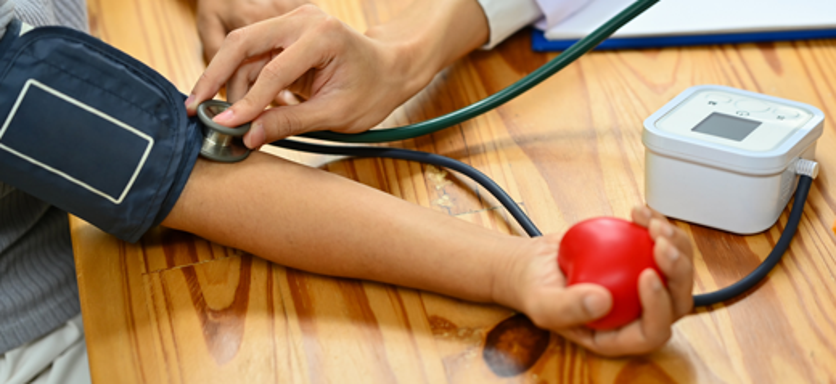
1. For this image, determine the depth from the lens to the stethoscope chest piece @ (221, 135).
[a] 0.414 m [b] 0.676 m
b
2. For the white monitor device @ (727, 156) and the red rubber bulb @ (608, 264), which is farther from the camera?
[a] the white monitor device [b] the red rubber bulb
a
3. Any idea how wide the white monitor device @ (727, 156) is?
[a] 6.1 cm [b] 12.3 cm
b
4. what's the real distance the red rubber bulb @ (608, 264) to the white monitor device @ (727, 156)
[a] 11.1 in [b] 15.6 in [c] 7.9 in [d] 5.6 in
d
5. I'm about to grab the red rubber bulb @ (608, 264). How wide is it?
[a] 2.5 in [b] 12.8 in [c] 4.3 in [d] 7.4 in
a
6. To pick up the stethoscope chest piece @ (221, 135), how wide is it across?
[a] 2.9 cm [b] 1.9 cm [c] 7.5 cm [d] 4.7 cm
d
